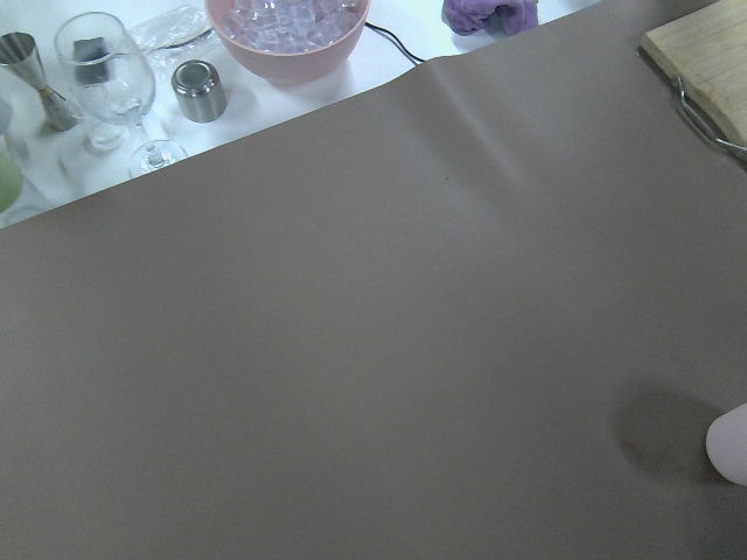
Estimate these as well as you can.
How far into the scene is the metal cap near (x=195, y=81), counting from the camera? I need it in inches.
24.2
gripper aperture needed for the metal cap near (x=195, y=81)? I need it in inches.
2.0
